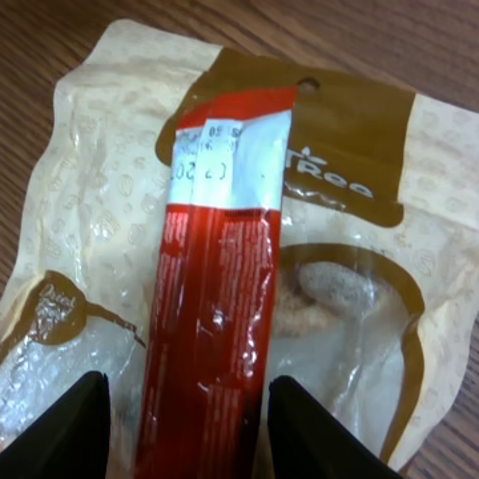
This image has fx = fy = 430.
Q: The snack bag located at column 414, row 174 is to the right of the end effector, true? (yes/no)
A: Yes
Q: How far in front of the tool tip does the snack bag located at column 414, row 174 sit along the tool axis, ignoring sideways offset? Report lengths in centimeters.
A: 5.2 cm more.
